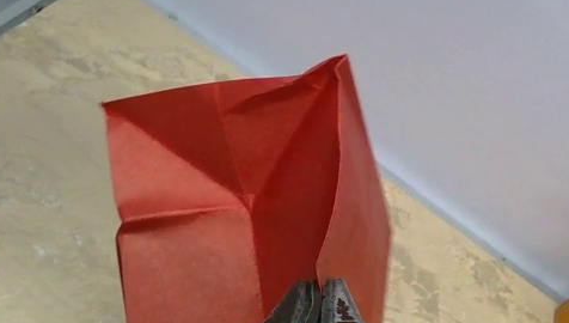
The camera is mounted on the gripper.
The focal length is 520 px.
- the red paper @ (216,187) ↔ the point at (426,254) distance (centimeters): 36.8
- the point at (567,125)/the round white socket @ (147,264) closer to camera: No round white socket in this image
